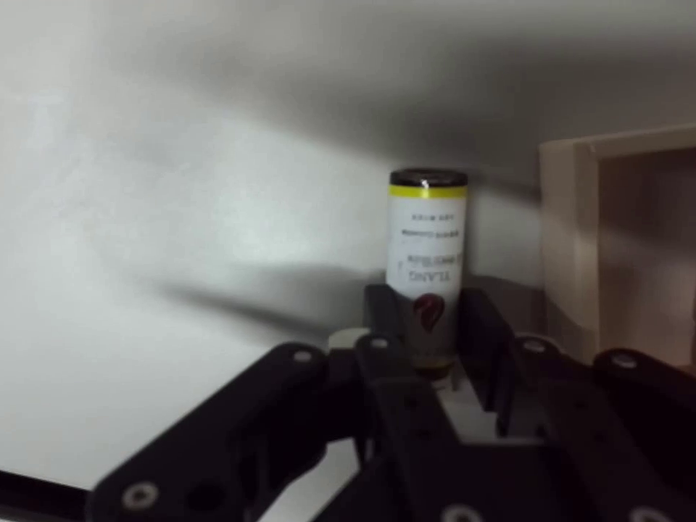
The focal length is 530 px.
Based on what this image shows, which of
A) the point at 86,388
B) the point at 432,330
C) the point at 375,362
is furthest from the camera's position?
the point at 86,388

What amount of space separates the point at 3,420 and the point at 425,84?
188mm

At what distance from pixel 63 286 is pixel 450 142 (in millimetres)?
140

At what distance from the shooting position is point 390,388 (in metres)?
0.10

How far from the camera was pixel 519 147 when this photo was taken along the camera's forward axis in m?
0.18

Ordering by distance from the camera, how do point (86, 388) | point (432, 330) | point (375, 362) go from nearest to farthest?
point (375, 362) < point (432, 330) < point (86, 388)

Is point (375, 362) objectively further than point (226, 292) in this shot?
No

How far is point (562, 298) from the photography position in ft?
0.57

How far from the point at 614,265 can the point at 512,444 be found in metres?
0.11

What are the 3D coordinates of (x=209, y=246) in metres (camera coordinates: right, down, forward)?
(-0.047, -0.005, 0.180)

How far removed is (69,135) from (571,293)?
0.553 feet

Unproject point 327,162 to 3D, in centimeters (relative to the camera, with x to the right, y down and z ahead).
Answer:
(-0.7, -3.3, 17.7)

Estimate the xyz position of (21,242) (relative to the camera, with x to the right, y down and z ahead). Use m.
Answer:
(-0.110, -0.006, 0.176)

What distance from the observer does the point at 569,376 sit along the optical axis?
0.385 feet

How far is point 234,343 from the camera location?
0.611ft

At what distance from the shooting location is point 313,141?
17.6cm

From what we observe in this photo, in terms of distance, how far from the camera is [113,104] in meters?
0.17

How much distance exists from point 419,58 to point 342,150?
1.50 inches

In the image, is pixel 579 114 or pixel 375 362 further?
pixel 579 114

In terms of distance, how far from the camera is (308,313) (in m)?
0.19

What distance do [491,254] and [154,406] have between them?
131 mm

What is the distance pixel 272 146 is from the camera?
17.5 centimetres
